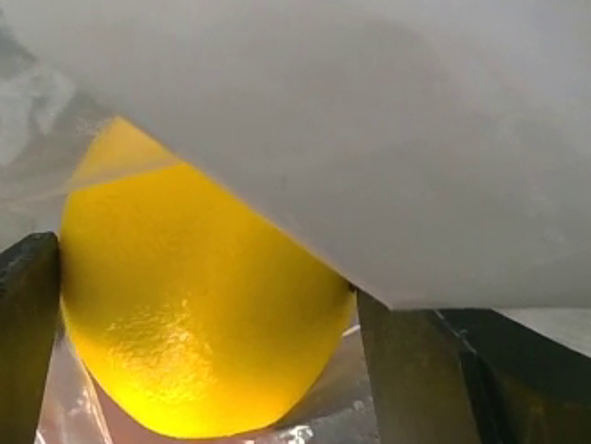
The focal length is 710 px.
Range to the lemon near (193, 333) in mm? Answer: 141
Could you estimate how far the surface at (191, 369) is from the camera in mm? Answer: 142
Which is farther from the spot the photo was taken from, the surface at (354, 410) or the surface at (226, 259)? Answer: surface at (354, 410)
Given 60 mm, is the surface at (247, 239) nearer the camera than that? Write 1 for yes and 0 for no. Answer: 0
I want to know how far the surface at (381, 38) is from the camera. I need it in mm. Answer: 156
If you measured straight from the lemon near (193, 333) to the surface at (381, 38) with a ruler, what would you get in mm? Answer: 75
Range to the surface at (181, 240) in mm? Answer: 143
